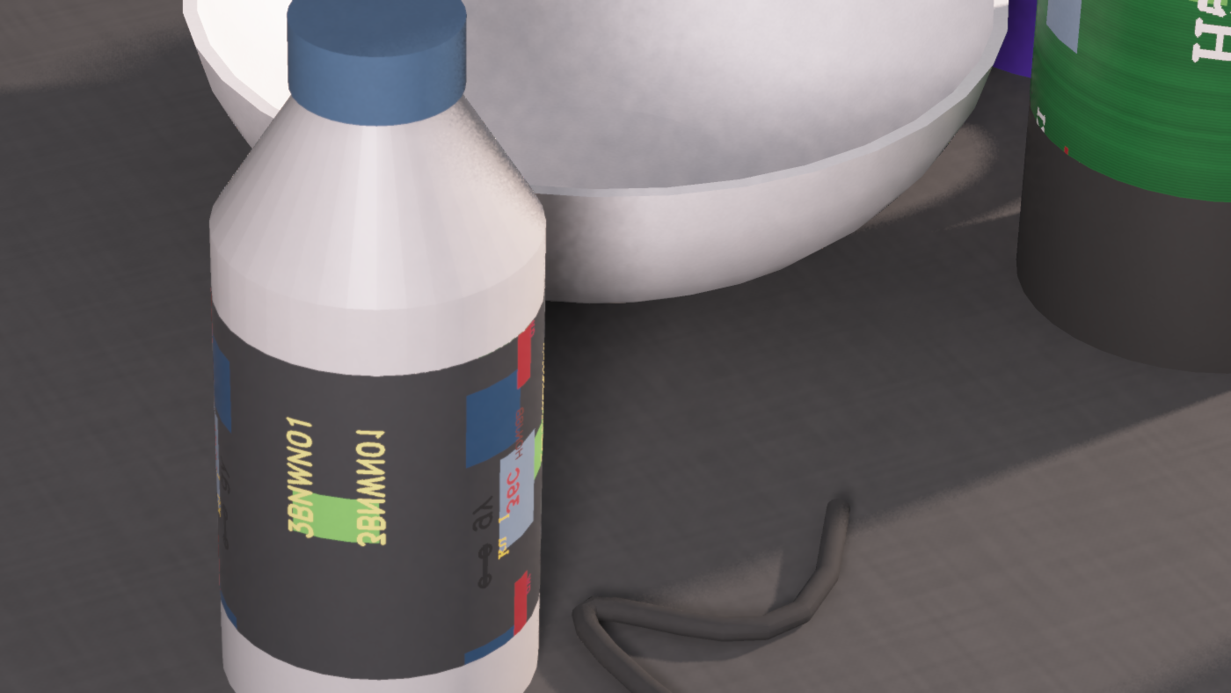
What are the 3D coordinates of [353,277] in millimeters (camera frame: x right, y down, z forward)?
(-44, -11, 739)

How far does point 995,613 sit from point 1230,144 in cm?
11.1

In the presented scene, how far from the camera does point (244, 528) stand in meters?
0.776

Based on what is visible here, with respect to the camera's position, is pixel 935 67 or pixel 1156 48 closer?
pixel 1156 48

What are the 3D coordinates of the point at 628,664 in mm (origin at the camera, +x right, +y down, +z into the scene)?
(2, 57, 803)

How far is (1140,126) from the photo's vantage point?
0.874 meters

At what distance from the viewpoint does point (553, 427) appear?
2.874 feet

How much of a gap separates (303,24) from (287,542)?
0.093 m

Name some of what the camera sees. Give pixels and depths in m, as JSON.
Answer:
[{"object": "bowl", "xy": [680, 120], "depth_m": 0.972}]

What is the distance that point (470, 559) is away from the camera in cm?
77.3

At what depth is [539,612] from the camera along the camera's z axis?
823 mm

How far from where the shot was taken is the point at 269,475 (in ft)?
2.506

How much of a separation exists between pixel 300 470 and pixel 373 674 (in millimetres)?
43

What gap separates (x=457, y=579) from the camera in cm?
77.3

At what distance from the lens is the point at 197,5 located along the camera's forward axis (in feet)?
2.989

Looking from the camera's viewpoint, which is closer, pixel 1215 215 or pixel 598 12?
pixel 1215 215

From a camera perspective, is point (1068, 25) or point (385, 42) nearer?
point (385, 42)

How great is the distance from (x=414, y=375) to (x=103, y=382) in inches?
6.09
